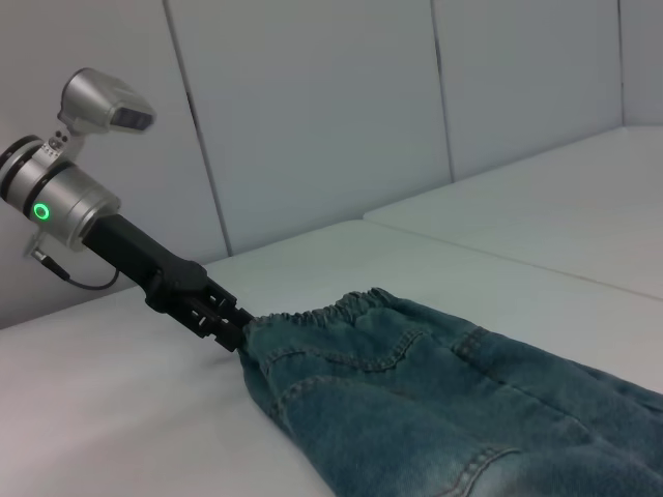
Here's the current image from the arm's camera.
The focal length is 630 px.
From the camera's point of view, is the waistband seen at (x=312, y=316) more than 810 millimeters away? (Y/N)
N.

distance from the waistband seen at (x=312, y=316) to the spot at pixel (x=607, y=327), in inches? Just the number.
9.2

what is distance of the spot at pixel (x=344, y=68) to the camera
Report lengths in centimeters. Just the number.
90.1

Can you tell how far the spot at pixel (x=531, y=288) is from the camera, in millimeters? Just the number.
576

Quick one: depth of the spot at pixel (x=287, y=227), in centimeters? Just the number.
90.9

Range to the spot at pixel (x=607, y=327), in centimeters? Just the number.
48.2

